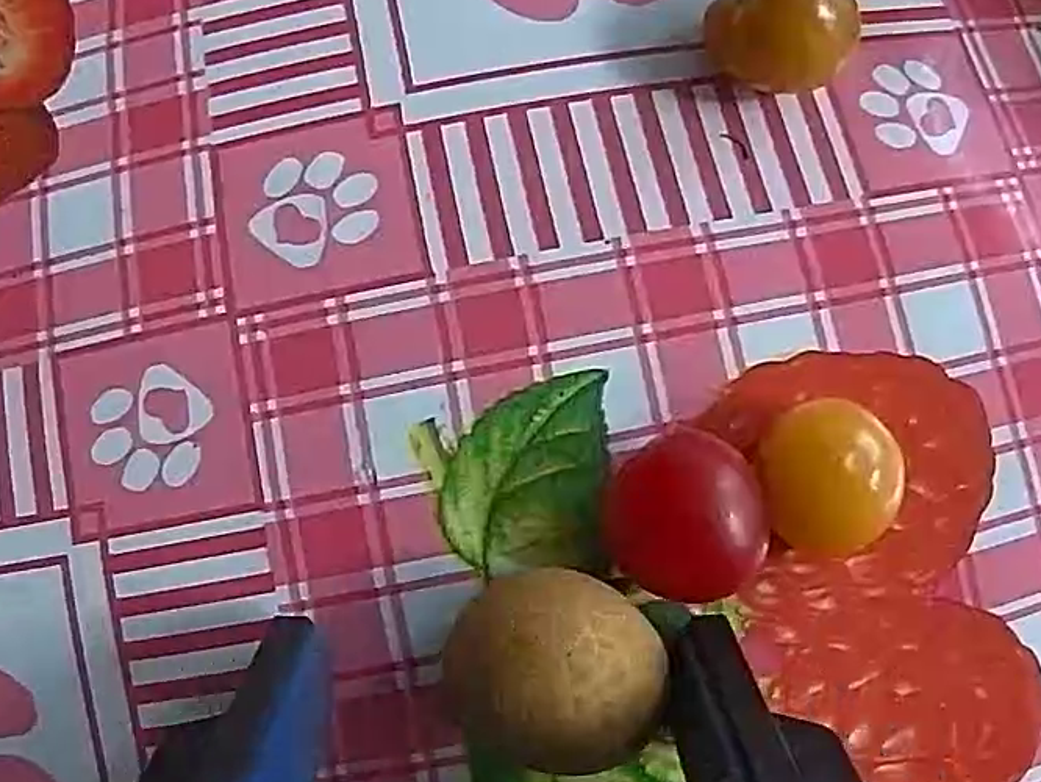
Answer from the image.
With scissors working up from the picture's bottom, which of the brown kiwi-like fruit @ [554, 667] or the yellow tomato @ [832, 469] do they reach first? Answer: the brown kiwi-like fruit
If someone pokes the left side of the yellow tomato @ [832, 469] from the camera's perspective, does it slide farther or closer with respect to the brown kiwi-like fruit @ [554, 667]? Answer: farther
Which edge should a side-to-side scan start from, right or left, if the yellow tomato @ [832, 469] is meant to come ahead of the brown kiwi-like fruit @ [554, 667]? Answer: right
